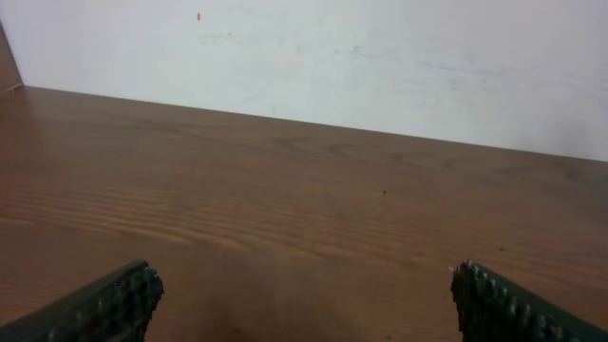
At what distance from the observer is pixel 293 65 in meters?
0.553

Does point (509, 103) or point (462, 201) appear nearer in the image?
point (462, 201)

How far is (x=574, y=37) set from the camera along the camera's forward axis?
1.707 ft

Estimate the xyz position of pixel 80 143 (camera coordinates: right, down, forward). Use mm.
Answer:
(-325, -40, 438)

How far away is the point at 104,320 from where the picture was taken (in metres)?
0.070

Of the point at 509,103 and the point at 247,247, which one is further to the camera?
the point at 509,103

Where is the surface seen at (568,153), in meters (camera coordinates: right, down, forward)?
(0.544, -0.038, 0.635)

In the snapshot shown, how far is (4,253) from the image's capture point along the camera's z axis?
0.893 feet

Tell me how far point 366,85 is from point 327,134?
0.383 ft

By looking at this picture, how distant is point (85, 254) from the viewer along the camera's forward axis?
0.282 m

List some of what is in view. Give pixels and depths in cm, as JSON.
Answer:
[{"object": "white wall", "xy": [380, 57], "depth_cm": 54.4}]

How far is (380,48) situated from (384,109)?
11.2cm

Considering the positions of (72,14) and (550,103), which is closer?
(72,14)

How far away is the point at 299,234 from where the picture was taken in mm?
340

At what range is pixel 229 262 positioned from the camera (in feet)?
0.967

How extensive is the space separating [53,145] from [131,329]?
1.528 feet

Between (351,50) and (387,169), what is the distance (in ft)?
0.723

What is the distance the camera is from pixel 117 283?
76 mm
